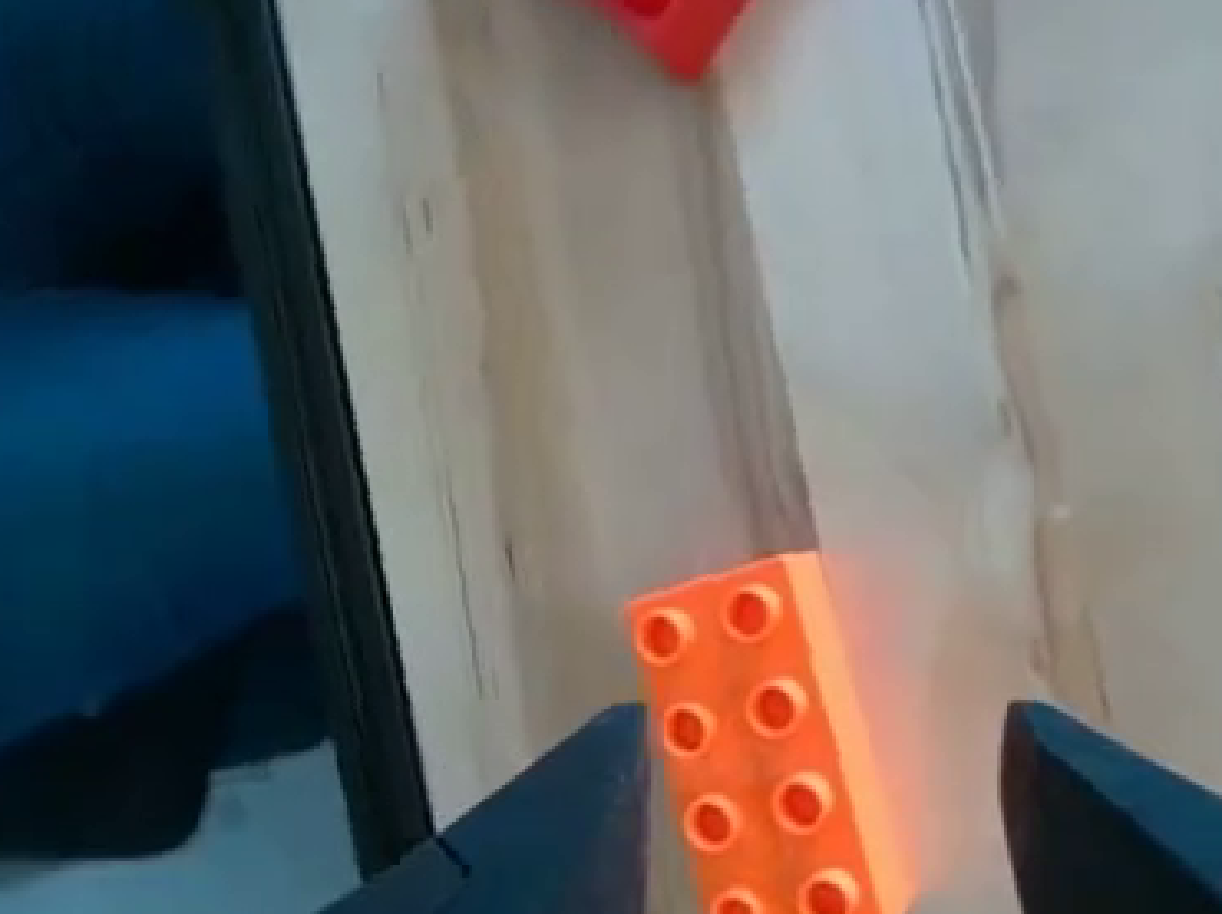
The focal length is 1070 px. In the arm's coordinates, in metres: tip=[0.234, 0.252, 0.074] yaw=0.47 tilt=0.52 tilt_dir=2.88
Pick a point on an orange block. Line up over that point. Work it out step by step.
Orange block: at (767, 760)
Where the gripper would land: (989, 660)
Gap right in the picture ≈ -0.034 m
Gap up in the picture ≈ -0.016 m
Picture right, in the arm's axes = (cos(yaw), sin(yaw)) = (cos(0.47), sin(0.47)) = (0.892, 0.453)
Picture up, in the arm's axes = (-sin(yaw), cos(yaw)) = (-0.453, 0.892)
Move = gap right × picture right + gap up × picture up = -0.034 × (0.892, 0.453) + (-0.016) × (-0.453, 0.892) = (-0.023, -0.030) m
New position = tip + move = (0.234, 0.252) + (-0.023, -0.030) = (0.211, 0.222) m
Length of the move = √((-0.023)² + (-0.030)²) = 0.038 m
Lined up already (within 0.02 m)? 0.038 ≥ 0.02, so no
